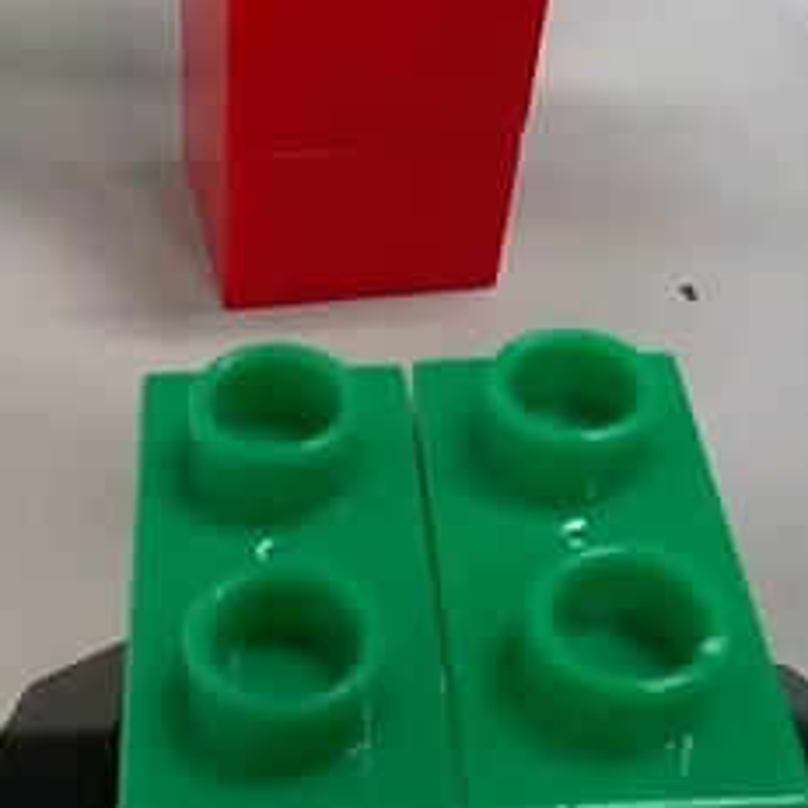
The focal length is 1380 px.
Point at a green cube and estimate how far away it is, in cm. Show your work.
Location: (285, 764)
Endpoints: (128, 683), (443, 672)
Span in pixels = sqrt((443 - 128)^2 + (683 - 672)^2) = 315 px
True span: about 1.6 cm
Distance = focal length * true span / span in pixels = 1380 * 1.6 / 315 = 7.0 cm
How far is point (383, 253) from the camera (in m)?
0.147
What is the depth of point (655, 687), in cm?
6.5
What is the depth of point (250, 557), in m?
0.076
